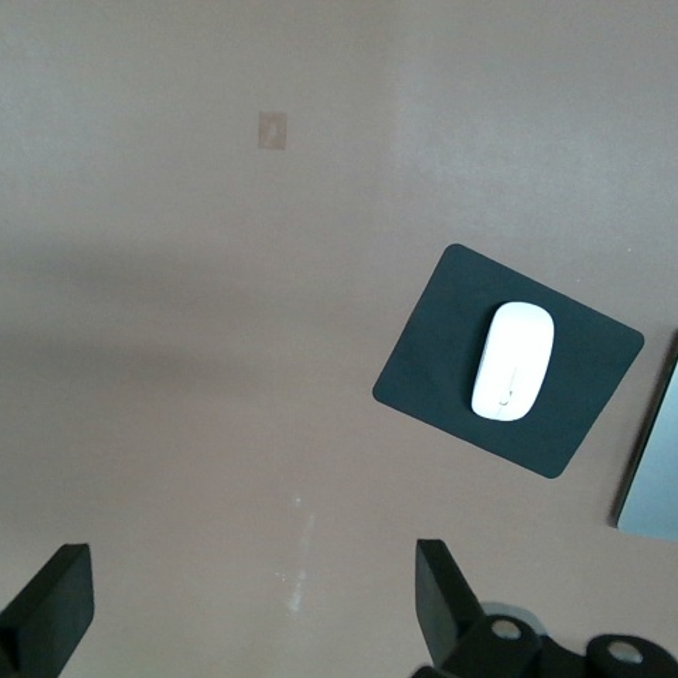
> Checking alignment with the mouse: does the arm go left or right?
Right
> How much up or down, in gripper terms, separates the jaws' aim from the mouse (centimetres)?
Up 1.8 centimeters
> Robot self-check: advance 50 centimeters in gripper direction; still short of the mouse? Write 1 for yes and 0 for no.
0
